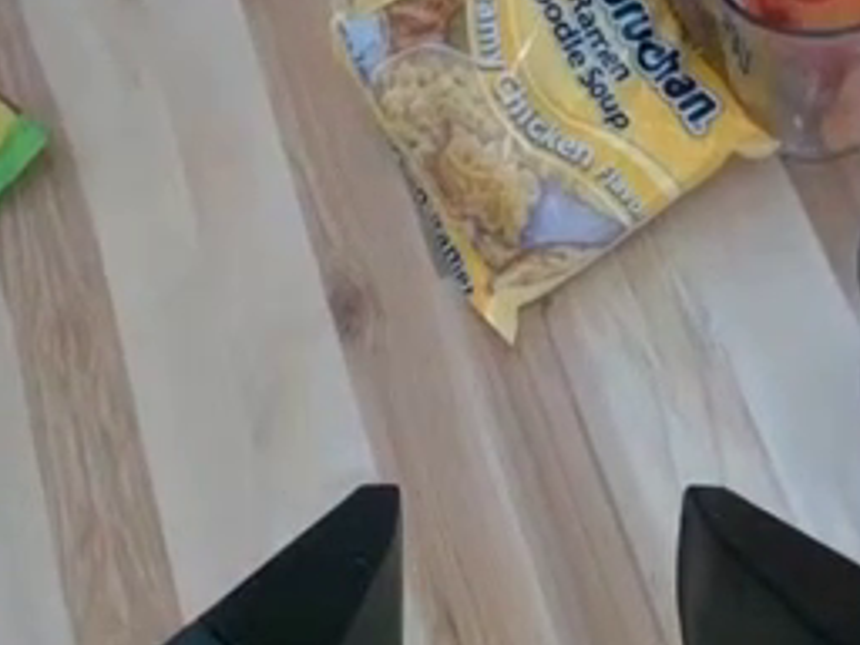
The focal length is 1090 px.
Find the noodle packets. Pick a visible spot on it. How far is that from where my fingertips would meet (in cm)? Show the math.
Where the fingertips would meet: at (539, 536), depth ≈ 10.9 cm
Noodle packets: at (552, 82), depth ≈ 37.3 cm
Ahead = object depth - fingertip depth = 37.3 - 10.9 = 26.4 cm
Right of the fingertips ≈ 3.0 cm
Down from the fingertips ≈ -11.1 cm
Straight-line distance = √(ahead² + right² + down²) = √(26.4² + 3.0² + (-11.1)²) = 28.8 cm
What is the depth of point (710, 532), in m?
0.095
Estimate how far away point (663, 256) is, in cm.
39.1
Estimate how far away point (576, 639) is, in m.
0.366
